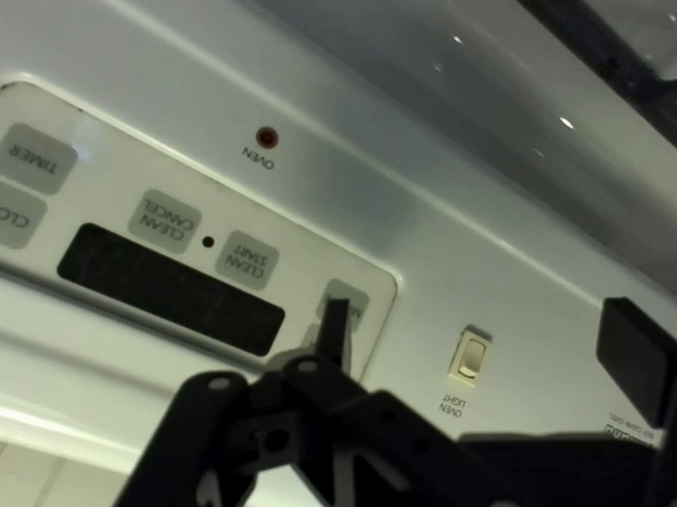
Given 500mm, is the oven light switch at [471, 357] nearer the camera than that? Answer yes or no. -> yes
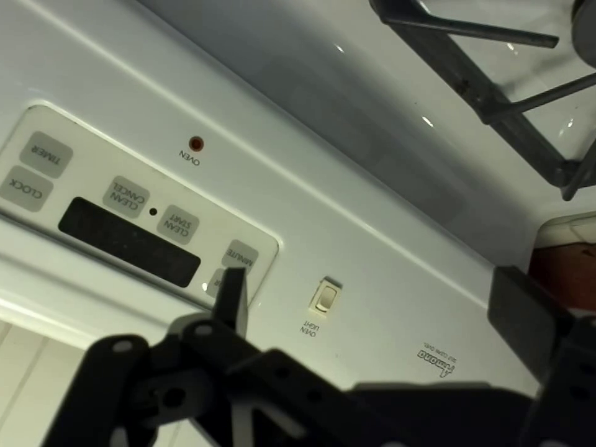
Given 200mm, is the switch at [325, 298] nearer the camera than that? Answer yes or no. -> no
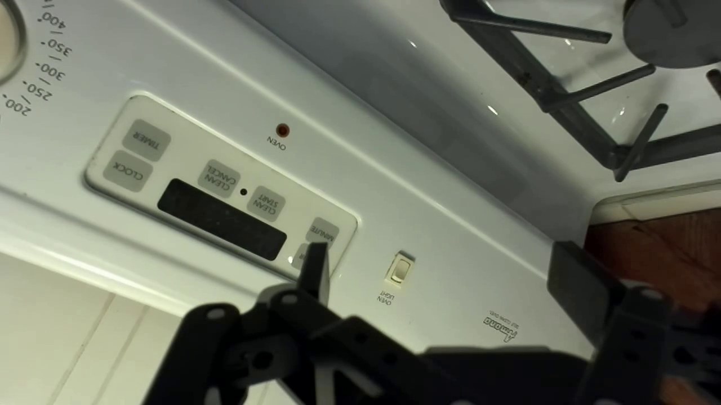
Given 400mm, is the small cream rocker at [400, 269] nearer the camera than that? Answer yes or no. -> yes
